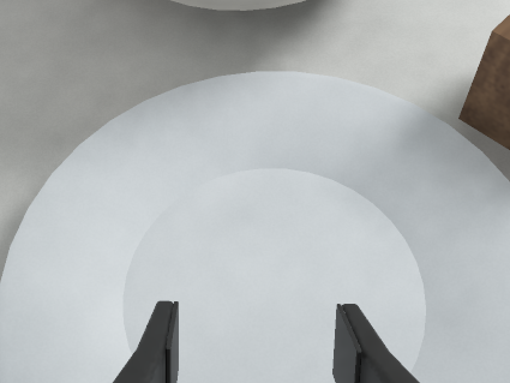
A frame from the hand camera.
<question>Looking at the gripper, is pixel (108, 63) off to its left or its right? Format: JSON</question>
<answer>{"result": "left"}</answer>
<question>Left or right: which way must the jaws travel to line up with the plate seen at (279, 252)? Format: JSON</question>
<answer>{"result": "right"}</answer>
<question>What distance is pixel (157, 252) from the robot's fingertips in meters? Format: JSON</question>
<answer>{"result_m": 0.073}</answer>
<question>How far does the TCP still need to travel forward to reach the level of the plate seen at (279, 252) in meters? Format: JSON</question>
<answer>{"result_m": 0.063}</answer>
